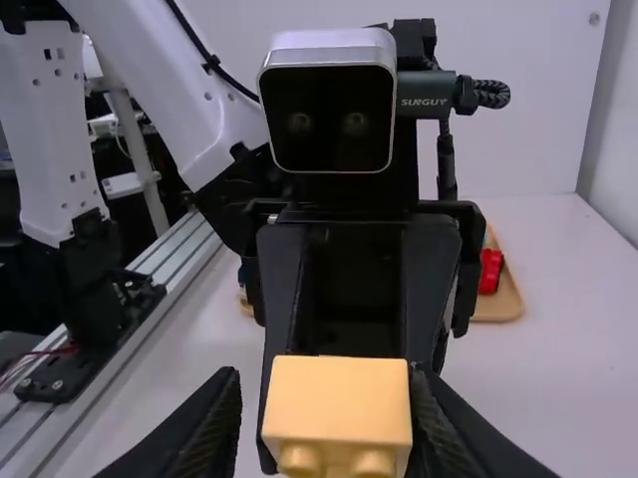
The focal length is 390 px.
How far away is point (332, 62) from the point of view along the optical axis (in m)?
0.114

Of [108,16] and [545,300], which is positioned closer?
[108,16]

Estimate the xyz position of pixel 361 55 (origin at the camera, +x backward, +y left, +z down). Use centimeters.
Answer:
(-11.5, -1.2, -5.6)

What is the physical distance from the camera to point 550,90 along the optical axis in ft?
2.288

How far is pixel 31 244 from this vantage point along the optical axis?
0.378 m

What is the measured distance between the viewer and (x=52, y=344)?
1.534 feet

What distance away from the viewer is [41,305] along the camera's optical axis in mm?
421

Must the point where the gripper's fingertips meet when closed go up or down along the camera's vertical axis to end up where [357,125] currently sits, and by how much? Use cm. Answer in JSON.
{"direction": "up", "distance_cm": 7.4}

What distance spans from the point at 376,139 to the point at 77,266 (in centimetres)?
38.0

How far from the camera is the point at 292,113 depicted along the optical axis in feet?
0.419

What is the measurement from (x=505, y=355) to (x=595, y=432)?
0.105 meters

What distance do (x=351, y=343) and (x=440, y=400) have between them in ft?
0.334

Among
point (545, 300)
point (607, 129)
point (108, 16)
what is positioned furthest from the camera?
point (607, 129)

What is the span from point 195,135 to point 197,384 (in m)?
0.307

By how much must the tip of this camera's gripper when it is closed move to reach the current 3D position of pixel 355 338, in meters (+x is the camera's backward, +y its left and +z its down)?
(-0.077, -0.015, 0.007)

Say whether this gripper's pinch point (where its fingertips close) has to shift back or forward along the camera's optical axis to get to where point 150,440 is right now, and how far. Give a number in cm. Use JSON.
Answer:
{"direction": "back", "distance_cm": 3.4}

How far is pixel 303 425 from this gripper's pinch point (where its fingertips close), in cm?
1.3

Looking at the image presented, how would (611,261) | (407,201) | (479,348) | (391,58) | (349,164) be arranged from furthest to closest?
(611,261) > (479,348) > (407,201) > (349,164) > (391,58)

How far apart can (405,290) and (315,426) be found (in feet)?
0.188

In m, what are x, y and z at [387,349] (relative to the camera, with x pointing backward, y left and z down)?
(-0.172, -0.029, 0.046)

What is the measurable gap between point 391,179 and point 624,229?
683 millimetres

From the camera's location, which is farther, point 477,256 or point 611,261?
point 611,261

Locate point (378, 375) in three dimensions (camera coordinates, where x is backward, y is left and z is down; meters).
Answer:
(-0.089, -0.013, 0.030)

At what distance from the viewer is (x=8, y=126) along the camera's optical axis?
1.056 feet

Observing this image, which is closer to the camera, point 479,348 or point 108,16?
point 108,16

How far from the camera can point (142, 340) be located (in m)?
0.501

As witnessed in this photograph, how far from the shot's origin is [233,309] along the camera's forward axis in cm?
56.6
